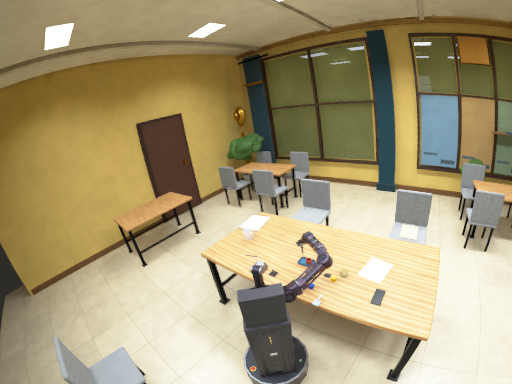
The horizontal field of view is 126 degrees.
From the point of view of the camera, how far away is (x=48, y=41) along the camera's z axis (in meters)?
1.61

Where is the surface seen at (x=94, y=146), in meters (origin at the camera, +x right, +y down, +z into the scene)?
(-2.941, -0.829, 3.474)

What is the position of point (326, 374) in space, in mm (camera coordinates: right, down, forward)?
(590, 1528, 1465)

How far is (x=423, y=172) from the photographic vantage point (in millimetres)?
3919

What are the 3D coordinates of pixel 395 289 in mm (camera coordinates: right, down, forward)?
(997, 697, 1355)

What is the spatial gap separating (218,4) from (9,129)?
3.85 meters

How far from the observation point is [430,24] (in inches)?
103.72

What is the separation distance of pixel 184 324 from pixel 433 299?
239.9 cm

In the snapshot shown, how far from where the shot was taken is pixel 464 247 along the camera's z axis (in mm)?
2279

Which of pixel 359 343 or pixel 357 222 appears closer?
pixel 359 343

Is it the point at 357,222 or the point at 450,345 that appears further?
the point at 357,222

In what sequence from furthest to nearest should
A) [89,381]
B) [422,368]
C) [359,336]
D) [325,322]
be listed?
1. [325,322]
2. [359,336]
3. [422,368]
4. [89,381]

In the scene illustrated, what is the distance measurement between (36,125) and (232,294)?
162.73 inches

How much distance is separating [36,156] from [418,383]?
5658mm

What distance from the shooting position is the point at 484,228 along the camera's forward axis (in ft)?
7.36

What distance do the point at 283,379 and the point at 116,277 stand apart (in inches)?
119.90

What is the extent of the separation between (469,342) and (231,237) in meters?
2.75

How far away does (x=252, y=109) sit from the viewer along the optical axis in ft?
19.60

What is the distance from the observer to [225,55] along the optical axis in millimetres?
5467

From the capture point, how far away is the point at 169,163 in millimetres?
4702

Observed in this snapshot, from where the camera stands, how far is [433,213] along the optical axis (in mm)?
3284

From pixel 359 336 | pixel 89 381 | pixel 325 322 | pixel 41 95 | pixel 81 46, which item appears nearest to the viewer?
pixel 89 381
